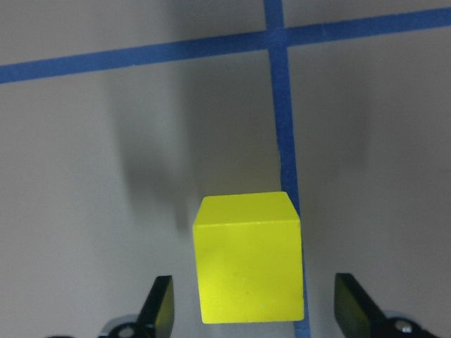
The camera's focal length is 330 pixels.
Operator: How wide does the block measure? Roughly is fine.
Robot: approximately 49 mm
